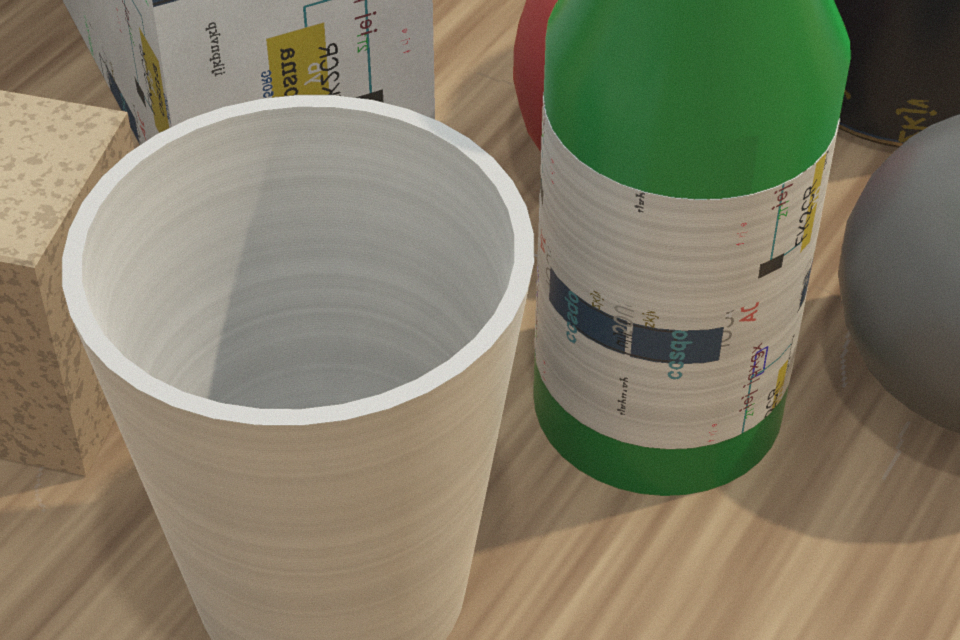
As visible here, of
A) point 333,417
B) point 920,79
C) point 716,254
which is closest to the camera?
point 333,417

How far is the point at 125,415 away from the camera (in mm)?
281

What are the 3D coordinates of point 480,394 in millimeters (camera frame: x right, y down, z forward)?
(0, 11, 281)

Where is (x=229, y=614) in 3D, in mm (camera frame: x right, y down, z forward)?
(-44, 51, 318)

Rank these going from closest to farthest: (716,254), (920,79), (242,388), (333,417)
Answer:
(333,417) → (716,254) → (242,388) → (920,79)

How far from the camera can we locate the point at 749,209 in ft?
1.023

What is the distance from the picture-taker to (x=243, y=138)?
0.312 metres

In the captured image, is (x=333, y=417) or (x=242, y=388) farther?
(x=242, y=388)

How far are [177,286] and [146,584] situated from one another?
67 millimetres

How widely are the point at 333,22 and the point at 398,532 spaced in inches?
5.54

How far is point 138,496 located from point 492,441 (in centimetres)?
9.6

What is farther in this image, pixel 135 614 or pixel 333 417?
pixel 135 614

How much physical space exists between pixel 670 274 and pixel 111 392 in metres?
0.101

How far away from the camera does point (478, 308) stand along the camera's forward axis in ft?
1.032

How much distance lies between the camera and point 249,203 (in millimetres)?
320

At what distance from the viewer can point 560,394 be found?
0.362 m

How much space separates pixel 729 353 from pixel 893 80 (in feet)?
0.377

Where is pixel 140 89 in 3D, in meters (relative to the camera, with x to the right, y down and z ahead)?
(-0.077, -0.052, 0.414)

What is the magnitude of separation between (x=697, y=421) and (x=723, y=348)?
0.80 inches

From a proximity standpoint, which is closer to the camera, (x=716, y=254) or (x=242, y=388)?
(x=716, y=254)

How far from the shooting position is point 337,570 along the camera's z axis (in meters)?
0.298

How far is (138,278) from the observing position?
1.013ft

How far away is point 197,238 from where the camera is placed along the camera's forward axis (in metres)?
0.318
